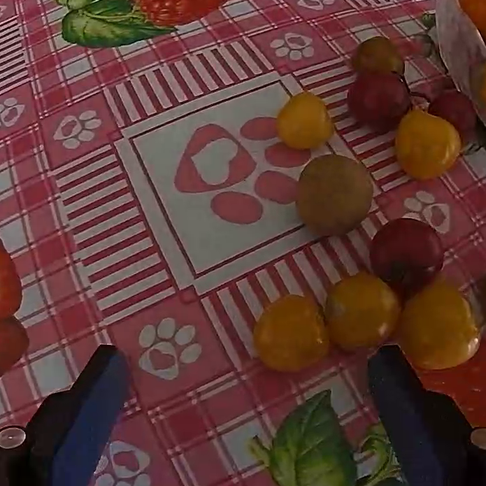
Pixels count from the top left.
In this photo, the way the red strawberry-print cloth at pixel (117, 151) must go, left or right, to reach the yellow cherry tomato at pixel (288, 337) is right.
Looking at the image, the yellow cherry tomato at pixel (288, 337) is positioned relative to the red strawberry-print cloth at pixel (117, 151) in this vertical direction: down.
